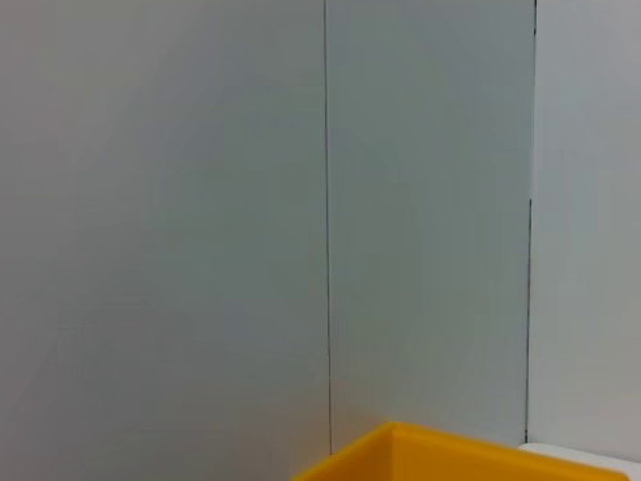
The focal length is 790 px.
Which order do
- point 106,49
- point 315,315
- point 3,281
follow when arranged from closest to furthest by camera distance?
1. point 3,281
2. point 106,49
3. point 315,315

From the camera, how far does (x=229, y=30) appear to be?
0.451m

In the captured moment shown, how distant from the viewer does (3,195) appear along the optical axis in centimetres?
33.9

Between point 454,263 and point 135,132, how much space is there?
0.407 metres

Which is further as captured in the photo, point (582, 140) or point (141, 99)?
point (582, 140)

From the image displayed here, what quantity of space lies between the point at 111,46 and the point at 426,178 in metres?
0.349

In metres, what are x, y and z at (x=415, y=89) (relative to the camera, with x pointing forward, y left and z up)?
(0.644, -0.077, 0.122)

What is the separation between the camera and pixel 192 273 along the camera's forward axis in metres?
0.441

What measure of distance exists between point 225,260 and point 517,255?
0.486 meters

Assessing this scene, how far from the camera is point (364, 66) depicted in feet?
1.889

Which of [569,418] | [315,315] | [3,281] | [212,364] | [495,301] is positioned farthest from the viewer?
[569,418]

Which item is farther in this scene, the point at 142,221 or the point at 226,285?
the point at 226,285

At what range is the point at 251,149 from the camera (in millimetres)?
476

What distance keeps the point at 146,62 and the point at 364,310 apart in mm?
276

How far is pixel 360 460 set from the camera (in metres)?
0.596

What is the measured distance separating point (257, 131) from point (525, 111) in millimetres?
452

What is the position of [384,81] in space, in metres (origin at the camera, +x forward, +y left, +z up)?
(0.601, -0.048, 0.120)

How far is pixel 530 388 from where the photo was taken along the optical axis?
3.020 ft

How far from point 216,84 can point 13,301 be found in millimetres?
169

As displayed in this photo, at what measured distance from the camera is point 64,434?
37.7cm

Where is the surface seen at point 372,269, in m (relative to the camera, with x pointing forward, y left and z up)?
(0.610, -0.040, -0.023)

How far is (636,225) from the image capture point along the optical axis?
83.8cm

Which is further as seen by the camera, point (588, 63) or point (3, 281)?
point (588, 63)
